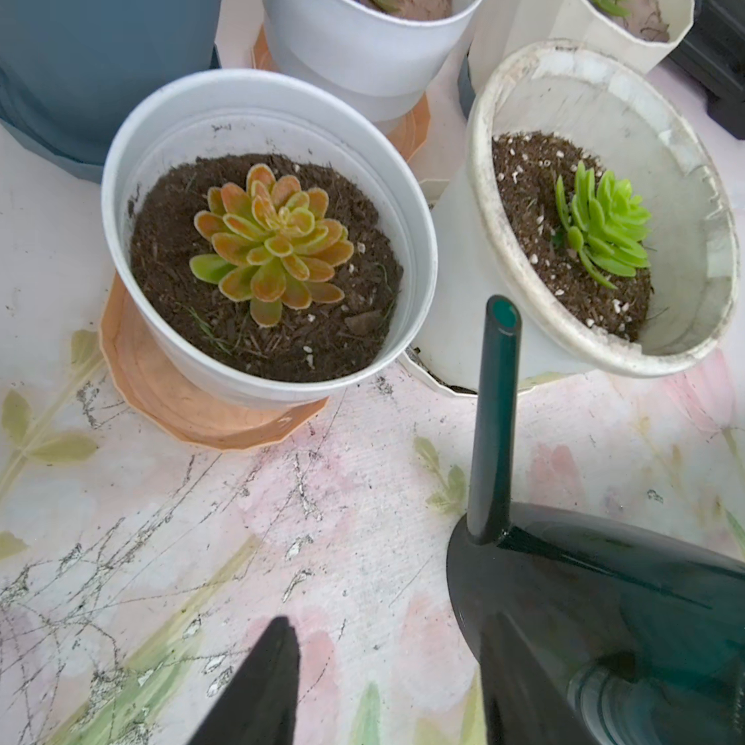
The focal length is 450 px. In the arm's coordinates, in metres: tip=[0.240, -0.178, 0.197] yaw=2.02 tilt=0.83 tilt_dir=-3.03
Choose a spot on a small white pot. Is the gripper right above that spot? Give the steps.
Small white pot: at (223, 111)
Spot straight below the gripper: (281, 575)
Error right in the image ≈ -0.051 m
Error up in the image ≈ 0.181 m
Image right, in the arm's axes = (cos(yaw), sin(yaw)) = (cos(2.02), sin(2.02)) = (-0.434, 0.901)
Image up, in the arm's axes = (-sin(yaw), cos(yaw)) = (-0.901, -0.434)
Move = error right × image right + error up × image up = -0.051 × (-0.434, 0.901) + 0.181 × (-0.901, -0.434) = (-0.141, -0.125) m
Goal = tip + move = (0.240, -0.178) + (-0.141, -0.125) = (0.099, -0.303) m
Length of the move = √((-0.141)² + (-0.125)²) = 0.188 m
Lined up (within 0.02 m)? 0.188 ≥ 0.02, so no
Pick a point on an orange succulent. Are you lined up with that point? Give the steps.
Orange succulent: at (281, 246)
Spot straight below the gripper: (281, 575)
Error right in the image ≈ -0.024 m
Error up in the image ≈ 0.121 m
Image right, in the arm's axes = (cos(yaw), sin(yaw)) = (cos(2.02), sin(2.02)) = (-0.434, 0.901)
Image up, in the arm's axes = (-sin(yaw), cos(yaw)) = (-0.901, -0.434)
Move = error right × image right + error up × image up = -0.024 × (-0.434, 0.901) + 0.121 × (-0.901, -0.434) = (-0.099, -0.074) m
Goal = tip + move = (0.240, -0.178) + (-0.099, -0.074) = (0.141, -0.252) m
Length of the move = √((-0.099)² + (-0.074)²) = 0.124 m
Lined up (within 0.02 m)? 0.124 ≥ 0.02, so no
